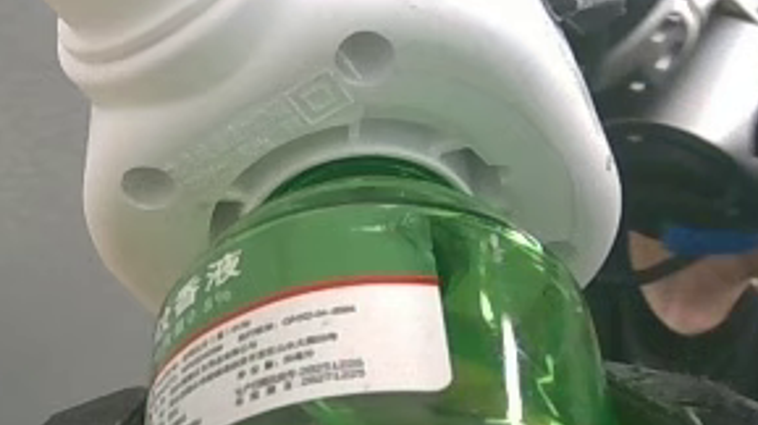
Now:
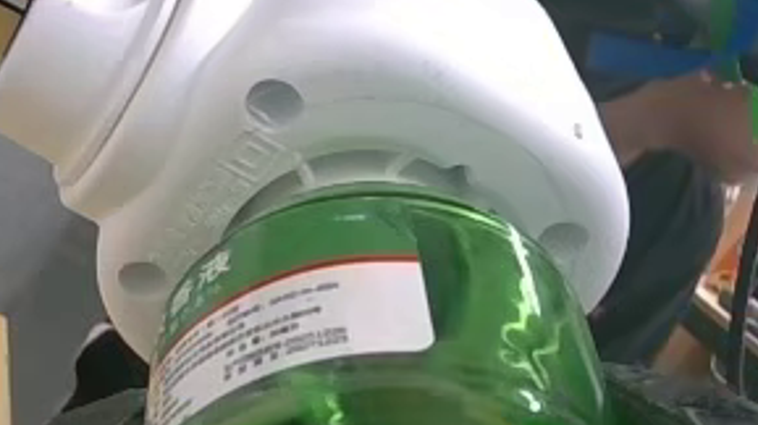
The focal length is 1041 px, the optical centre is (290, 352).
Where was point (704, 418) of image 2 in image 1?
on the gripper
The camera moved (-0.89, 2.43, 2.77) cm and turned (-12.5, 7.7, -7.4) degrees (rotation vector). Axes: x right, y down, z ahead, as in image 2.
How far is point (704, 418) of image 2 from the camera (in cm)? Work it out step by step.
In image 1: it moves with the camera, so can't triangulate
Estimated depth ~ 8.1 cm
